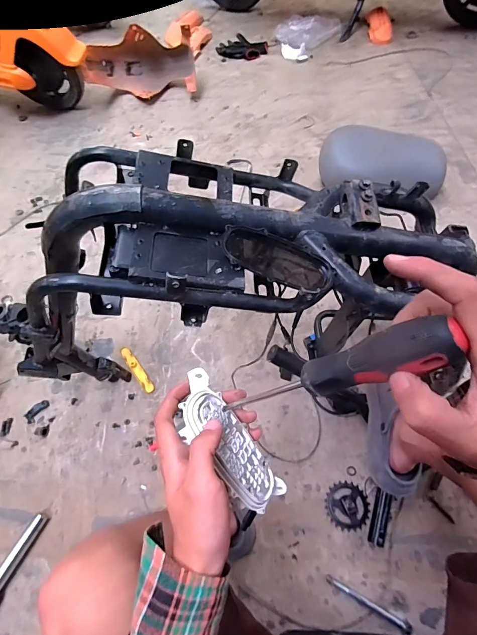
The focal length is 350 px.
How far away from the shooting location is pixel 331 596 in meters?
0.635

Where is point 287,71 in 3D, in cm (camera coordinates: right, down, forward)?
(21.3, -106.3, 150.6)

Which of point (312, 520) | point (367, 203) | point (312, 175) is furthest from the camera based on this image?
point (312, 175)

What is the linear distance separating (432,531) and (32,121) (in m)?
1.917

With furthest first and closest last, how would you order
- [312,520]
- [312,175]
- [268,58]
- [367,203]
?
[268,58]
[312,175]
[312,520]
[367,203]

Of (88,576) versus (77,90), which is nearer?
(88,576)

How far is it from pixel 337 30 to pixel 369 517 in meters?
1.963

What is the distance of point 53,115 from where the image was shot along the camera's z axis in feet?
4.862

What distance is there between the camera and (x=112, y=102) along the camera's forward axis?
148.3 cm

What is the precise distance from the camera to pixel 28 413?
2.763ft

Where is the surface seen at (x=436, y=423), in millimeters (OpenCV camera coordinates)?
(103, 55, 182)

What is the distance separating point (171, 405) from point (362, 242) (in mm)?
295

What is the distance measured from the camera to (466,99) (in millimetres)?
1417

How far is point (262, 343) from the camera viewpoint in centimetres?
91.3

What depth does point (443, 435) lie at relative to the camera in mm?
183

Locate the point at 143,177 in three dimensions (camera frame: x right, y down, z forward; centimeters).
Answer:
(-11.4, -16.9, 42.1)

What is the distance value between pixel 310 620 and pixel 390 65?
6.281 ft

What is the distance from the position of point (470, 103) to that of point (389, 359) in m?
1.708

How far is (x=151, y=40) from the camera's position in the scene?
140.2 cm

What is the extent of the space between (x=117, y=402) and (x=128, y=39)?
141.5 centimetres

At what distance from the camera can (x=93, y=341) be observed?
2.990ft

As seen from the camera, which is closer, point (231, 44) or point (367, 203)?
point (367, 203)
